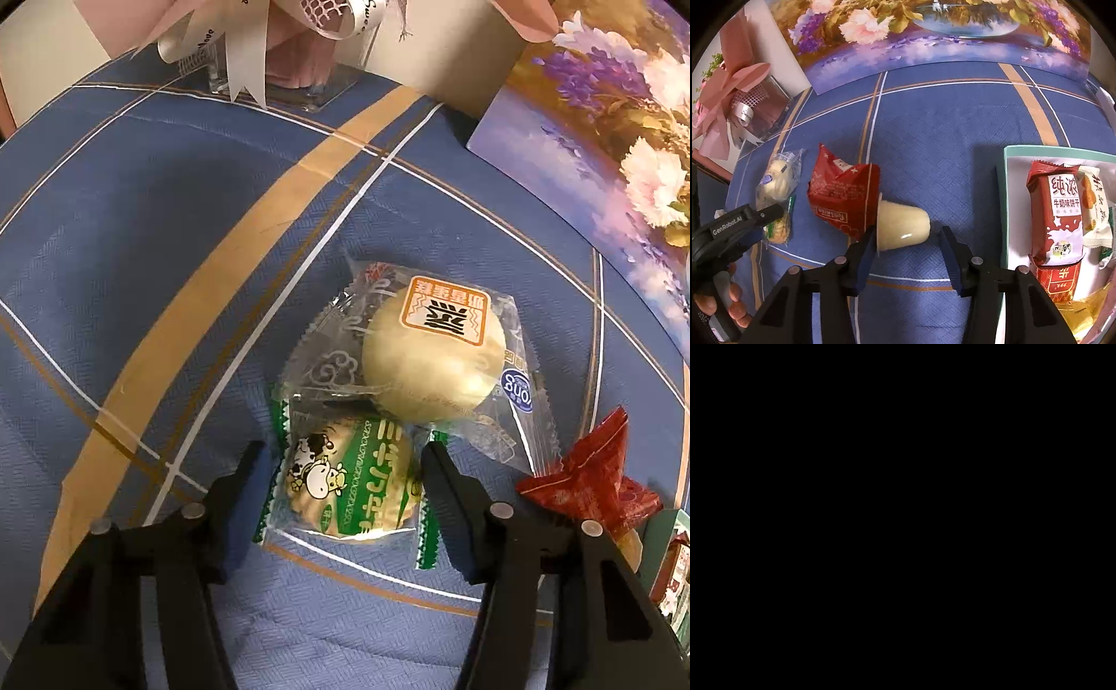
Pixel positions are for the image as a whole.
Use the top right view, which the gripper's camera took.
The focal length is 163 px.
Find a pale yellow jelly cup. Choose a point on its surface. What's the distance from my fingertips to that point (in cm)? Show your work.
Where the fingertips would meet: pixel (907, 231), depth ≈ 12.9 cm
Pale yellow jelly cup: pixel (903, 225), depth ≈ 11.0 cm
Forward = object depth - fingertip depth = 11.0 - 12.9 = -1.9 cm
Right of the fingertips ≈ -0.3 cm
Down from the fingertips ≈ -1.0 cm
Straight-line distance = sqrt(forward^2 + right^2 + down^2) = sqrt((-1.9)^2 + (-0.3)^2 + (-1.0)^2) = 2.2 cm
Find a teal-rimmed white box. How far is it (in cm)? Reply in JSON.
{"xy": [1006, 206], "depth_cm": 9.3}
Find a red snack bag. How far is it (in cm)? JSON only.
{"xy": [843, 191], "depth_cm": 11.6}
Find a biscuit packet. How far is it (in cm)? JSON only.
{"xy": [778, 228], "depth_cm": 15.1}
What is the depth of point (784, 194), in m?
0.160
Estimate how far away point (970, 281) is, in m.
0.065
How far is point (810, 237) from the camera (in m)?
0.157
